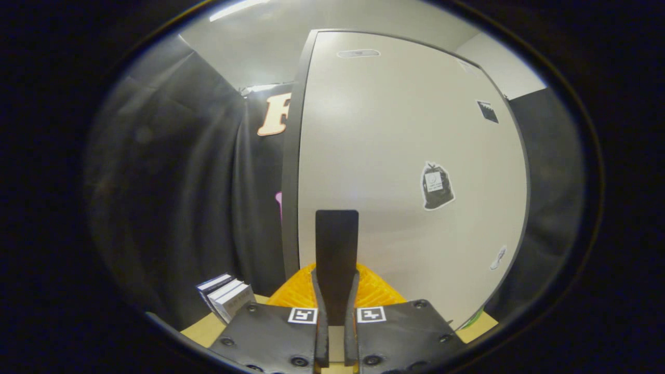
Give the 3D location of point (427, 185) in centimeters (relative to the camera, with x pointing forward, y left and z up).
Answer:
(15.3, -9.0, 0.9)

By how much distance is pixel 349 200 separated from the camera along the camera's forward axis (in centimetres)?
15.9

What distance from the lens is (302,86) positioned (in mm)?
169

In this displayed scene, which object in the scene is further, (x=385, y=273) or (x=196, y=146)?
(x=196, y=146)

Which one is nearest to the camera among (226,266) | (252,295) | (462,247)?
(462,247)

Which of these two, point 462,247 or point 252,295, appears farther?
point 252,295

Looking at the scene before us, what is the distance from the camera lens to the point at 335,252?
0.116 metres

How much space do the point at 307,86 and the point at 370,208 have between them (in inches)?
7.13

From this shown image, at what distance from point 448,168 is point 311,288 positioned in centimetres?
17.9

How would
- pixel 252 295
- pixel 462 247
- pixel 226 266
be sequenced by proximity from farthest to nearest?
pixel 226 266, pixel 252 295, pixel 462 247

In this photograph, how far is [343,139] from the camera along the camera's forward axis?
163 millimetres

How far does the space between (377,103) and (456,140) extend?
0.104 metres

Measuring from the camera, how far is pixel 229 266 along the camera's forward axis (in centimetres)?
62.2

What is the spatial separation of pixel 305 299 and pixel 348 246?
53 millimetres

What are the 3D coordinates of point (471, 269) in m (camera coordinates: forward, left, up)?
(0.142, -0.169, -0.110)

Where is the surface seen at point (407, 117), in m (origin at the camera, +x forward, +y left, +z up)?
(0.159, -0.077, 0.096)

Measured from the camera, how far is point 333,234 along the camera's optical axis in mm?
118

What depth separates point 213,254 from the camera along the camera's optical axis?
546mm

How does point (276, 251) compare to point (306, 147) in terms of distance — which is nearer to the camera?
point (306, 147)

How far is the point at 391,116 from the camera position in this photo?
160 millimetres

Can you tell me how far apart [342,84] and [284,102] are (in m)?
0.748

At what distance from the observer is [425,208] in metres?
0.152

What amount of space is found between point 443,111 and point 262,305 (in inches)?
10.48
